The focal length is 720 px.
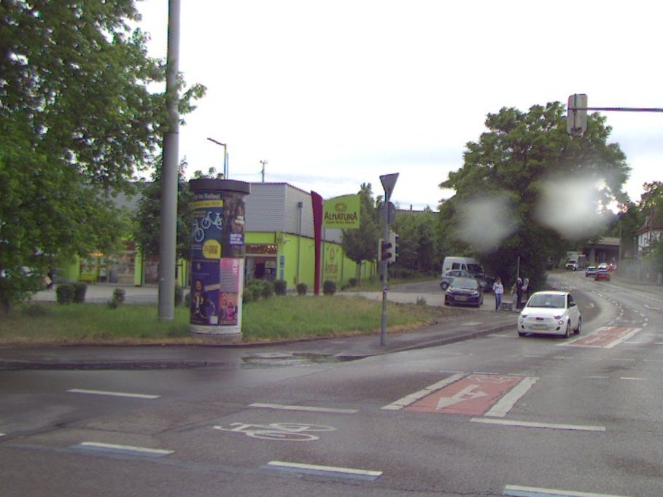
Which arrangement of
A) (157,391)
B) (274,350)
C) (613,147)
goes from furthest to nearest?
(613,147) → (274,350) → (157,391)

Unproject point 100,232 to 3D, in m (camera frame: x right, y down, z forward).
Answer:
(-6.70, -0.45, 21.06)

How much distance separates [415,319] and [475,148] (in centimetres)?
3111

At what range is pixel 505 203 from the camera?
49.2m

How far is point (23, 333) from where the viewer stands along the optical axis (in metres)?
16.8

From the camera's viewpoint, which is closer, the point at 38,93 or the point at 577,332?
the point at 38,93

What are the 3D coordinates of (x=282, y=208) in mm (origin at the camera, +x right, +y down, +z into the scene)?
(-3558, -2803, 52578)

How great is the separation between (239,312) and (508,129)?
115ft

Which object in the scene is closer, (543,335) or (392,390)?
(392,390)

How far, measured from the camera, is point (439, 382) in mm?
11244

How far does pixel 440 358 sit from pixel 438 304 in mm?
17715

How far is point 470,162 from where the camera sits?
5273 cm

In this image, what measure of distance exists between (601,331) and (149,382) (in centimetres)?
1782

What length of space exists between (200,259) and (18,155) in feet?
15.8

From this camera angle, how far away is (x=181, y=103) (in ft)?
72.2

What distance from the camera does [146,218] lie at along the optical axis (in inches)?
1242

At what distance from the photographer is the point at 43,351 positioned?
1462cm

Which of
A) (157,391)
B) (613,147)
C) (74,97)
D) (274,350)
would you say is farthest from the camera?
(613,147)

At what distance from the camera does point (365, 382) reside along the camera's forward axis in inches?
437

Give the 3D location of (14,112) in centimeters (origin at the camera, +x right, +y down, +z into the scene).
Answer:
(-736, -303, 1698)

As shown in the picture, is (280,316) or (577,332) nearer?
(280,316)

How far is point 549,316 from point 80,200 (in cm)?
1535

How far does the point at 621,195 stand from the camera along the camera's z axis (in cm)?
5070
